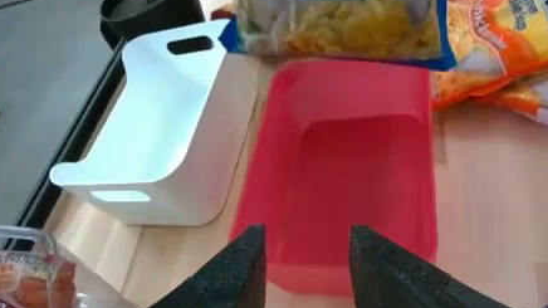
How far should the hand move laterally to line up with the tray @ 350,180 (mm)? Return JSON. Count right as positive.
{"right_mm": 54}

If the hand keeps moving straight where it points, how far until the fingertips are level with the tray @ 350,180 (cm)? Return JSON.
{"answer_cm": 21.8}

